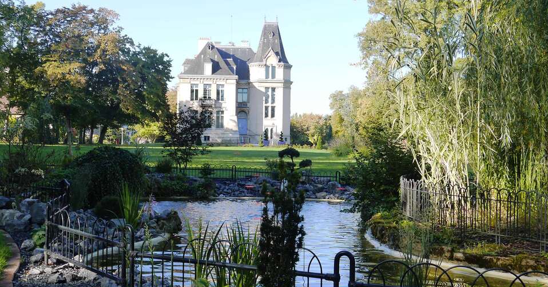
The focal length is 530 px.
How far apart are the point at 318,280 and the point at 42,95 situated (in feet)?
108

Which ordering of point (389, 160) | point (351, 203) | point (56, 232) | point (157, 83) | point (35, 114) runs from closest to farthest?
point (56, 232), point (389, 160), point (351, 203), point (35, 114), point (157, 83)

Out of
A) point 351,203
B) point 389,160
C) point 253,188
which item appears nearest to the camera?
point 389,160

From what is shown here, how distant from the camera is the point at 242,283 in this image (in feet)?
16.7

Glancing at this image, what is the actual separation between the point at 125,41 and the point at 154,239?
3174cm

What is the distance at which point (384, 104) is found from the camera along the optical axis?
19022 mm

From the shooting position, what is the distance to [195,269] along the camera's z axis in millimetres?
5456

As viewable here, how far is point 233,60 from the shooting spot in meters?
67.8

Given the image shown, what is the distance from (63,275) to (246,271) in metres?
2.73

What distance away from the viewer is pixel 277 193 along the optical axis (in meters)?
3.88

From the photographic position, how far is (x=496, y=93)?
899cm

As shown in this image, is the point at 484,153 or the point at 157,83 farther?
the point at 157,83

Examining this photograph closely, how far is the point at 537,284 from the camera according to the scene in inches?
201

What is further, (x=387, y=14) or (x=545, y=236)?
(x=387, y=14)

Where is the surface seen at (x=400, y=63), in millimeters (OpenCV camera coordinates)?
(2312, -1450, 9733)

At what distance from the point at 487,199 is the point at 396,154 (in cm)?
309

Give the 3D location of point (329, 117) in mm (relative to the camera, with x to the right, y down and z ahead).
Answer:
(7351, -3501, 71112)

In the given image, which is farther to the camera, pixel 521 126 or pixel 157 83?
pixel 157 83

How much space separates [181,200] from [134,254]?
11760 millimetres

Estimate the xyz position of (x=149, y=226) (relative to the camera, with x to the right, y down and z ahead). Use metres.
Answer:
(-2.46, 1.64, 10.59)

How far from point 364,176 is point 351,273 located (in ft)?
25.5

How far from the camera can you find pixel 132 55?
130ft

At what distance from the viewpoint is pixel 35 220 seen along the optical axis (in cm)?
969
